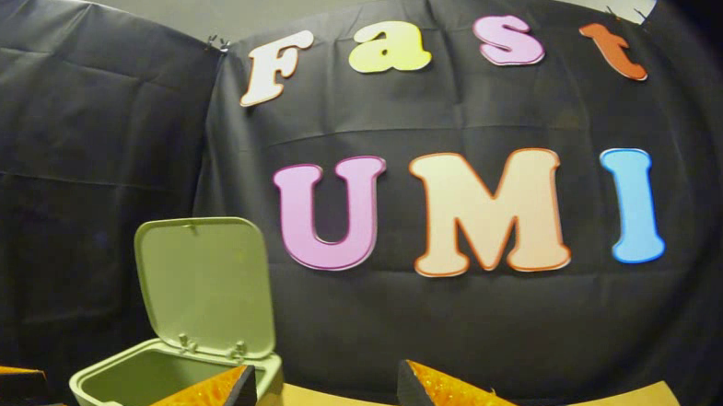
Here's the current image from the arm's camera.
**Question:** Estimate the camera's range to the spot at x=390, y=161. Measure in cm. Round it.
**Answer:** 71 centimetres.

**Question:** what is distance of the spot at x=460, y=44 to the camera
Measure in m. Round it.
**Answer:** 0.72 metres.

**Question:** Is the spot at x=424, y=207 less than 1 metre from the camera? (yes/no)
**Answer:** Yes.

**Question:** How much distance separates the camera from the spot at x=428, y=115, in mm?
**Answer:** 703 millimetres.

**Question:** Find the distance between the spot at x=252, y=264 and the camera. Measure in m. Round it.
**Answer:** 0.28 metres.

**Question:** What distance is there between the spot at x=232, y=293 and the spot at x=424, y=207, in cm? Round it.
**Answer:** 47 centimetres.

